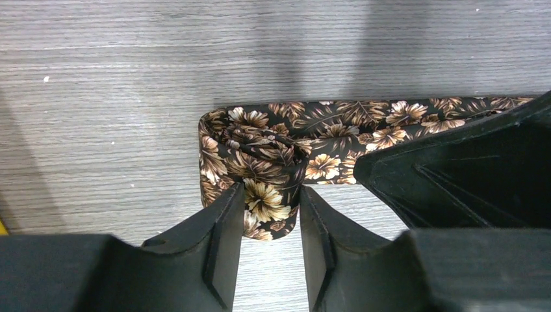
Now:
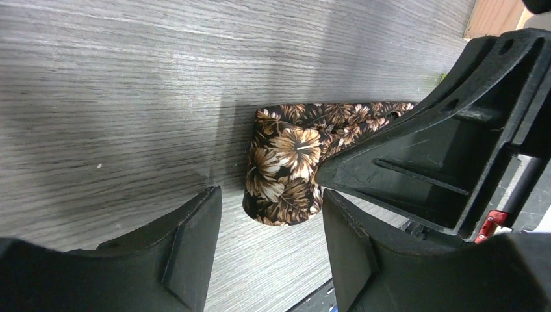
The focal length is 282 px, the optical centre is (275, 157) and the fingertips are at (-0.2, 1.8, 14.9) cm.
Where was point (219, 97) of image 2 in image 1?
[195, 96]
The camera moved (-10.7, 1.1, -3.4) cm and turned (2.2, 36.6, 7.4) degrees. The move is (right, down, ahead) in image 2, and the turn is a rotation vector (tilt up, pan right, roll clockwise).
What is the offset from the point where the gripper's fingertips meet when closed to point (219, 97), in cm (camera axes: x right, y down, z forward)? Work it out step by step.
Match in image 1: (195, 96)
Lens distortion: small
With the camera's turn undone = (195, 96) rotated by (-2.2, -36.6, -7.4) degrees = (-102, 109)
Disparity in x = -102 - 219 = -321 px
Pixels from centre = -102 - 275 = -377 px
Depth = (focal length * move right - pixels from centre * move ahead) / disparity = (282 * (-10.7) - (-377) * (-3.4)) / (-321) = (-3017.4 - 1281.8) / (-321) = -4299.2 / (-321) = 13.4 cm
Right of the camera = (x - centre x) * depth / focal length = (219 - 275) * 13.4 / 282 = -2.7 cm
Down from the camera = (y - centre y) * depth / focal length = (97 - 157) * 13.4 / 282 = -2.9 cm
Offset = (right, down, depth) - fingertips = (-2.7, -2.9, 13.4) - (-0.2, 1.8, 14.9) = (-2.5, -4.7, -1.5) cm
Between the fingers? no
